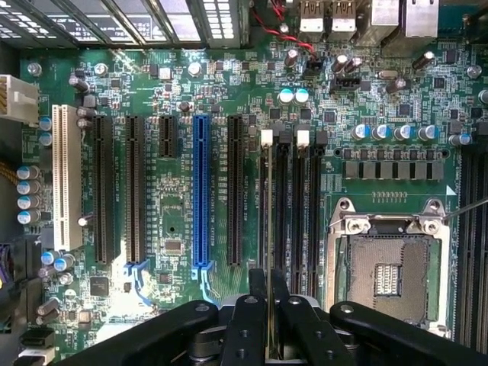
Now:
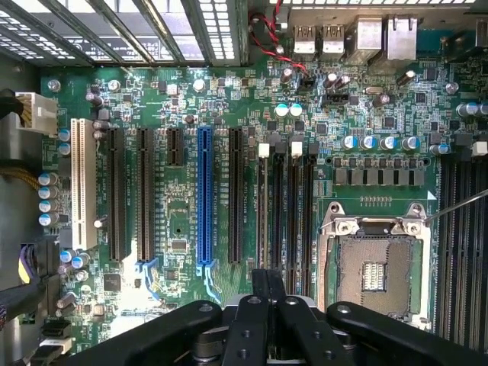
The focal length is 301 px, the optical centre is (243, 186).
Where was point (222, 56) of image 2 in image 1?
[220, 34]
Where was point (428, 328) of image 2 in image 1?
[448, 336]
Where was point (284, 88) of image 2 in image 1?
[289, 72]
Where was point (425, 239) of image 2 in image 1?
[443, 239]
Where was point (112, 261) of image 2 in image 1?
[99, 263]
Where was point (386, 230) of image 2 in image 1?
[400, 229]
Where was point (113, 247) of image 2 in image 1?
[100, 247]
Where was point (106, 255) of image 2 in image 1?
[92, 257]
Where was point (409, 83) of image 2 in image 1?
[426, 66]
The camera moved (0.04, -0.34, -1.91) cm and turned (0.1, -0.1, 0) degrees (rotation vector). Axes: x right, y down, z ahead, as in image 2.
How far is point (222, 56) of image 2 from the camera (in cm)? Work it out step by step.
Same point in image 1: (220, 34)
Lens distortion: small
Corrected for the turn = (220, 34) rotated by (-0.1, 0.1, 0) degrees = (221, 35)
Parallax in y = 35 - 56 = -21 px
Pixels from centre = 35 - 186 = -151 px
Depth = (focal length · move down - pixels from centre · move ahead) / parallax = (301 · (-0.34) - (-151) · (-1.91)) / (-21) = (-102.34 - 288.41) / (-21) = -390.75 / (-21) = 18.6 cm
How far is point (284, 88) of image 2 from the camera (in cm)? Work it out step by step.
Same point in image 1: (289, 72)
Lens distortion: small
Corrected for the turn = (289, 72) rotated by (-0.1, 0.1, 0) degrees = (290, 73)
Parallax in y = 73 - 88 = -15 px
Pixels from centre = 73 - 186 = -113 px
Depth = (focal length · move down - pixels from centre · move ahead) / parallax = (301 · (-0.34) - (-113) · (-1.91)) / (-15) = (-102.34 - 215.83) / (-15) = -318.17 / (-15) = 21.2 cm
